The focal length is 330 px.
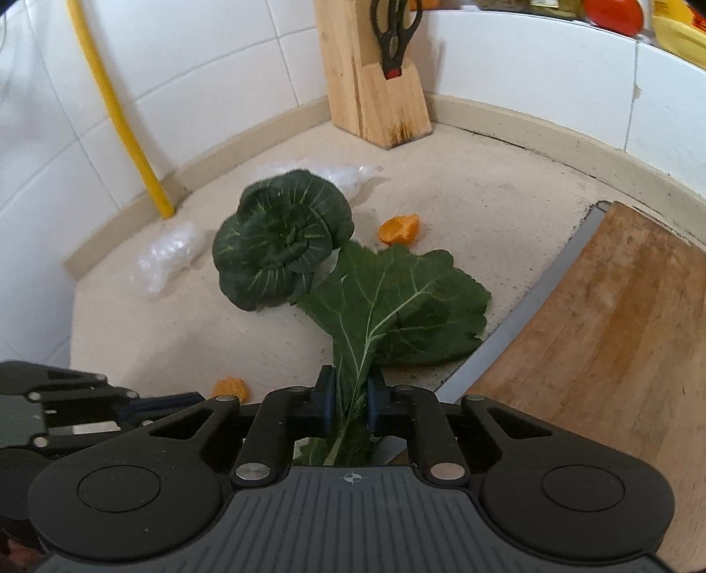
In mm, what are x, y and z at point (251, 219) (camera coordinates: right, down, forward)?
(-69, -54, 214)

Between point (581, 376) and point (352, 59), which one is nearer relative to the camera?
point (581, 376)

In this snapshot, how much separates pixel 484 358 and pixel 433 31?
1.355ft

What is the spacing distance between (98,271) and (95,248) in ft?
0.129

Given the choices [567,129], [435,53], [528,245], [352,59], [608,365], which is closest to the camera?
[608,365]

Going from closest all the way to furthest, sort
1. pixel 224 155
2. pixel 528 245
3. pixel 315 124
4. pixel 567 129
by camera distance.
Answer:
pixel 528 245, pixel 567 129, pixel 224 155, pixel 315 124

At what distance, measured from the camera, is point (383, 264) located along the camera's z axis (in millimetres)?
161

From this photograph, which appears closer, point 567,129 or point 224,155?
point 567,129

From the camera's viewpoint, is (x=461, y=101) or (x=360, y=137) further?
(x=360, y=137)

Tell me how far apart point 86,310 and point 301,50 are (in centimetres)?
48.5

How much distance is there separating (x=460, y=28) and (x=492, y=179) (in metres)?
0.213

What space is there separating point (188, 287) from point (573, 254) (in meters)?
0.327

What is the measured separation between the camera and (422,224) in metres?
0.267

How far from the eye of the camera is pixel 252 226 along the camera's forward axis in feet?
0.702

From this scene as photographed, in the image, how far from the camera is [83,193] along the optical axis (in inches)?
12.94

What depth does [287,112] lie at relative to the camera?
0.458m

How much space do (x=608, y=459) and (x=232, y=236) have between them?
0.782ft

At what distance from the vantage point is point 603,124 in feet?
0.756

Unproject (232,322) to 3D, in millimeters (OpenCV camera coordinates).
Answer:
(-92, 18, 241)

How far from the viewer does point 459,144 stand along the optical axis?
354 mm

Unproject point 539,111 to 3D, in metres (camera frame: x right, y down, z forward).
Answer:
(0.215, -0.215, 0.288)

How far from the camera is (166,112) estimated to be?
35.0 cm

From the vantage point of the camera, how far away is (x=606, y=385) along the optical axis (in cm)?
12.5
